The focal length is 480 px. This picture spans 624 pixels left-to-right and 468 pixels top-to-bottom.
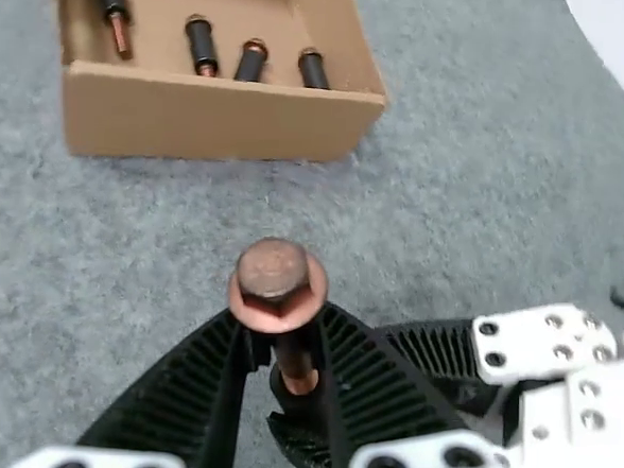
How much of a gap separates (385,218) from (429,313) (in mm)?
74

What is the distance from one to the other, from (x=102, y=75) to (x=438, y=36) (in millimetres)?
379

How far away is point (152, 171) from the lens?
293 mm

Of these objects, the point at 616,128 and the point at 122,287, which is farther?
the point at 616,128

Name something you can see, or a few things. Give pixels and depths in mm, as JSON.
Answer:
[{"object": "copper bolt", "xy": [278, 288], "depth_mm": 107}]

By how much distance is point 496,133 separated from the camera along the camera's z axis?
443 mm

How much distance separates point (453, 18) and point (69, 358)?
0.498 m

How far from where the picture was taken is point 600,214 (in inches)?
16.89

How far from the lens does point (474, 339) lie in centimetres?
14.6

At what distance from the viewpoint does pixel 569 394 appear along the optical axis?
123 millimetres

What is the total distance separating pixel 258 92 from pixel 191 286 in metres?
0.112

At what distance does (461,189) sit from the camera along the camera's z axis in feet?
1.277

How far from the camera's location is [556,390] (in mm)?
128

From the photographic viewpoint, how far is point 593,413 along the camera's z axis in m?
0.117

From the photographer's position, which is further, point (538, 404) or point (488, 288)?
point (488, 288)

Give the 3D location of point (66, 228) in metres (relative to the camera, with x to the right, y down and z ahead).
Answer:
(-0.133, -0.003, 0.260)

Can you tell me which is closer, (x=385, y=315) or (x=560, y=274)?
(x=385, y=315)

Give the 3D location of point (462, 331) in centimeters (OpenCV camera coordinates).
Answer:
(4.6, 3.0, 14.9)
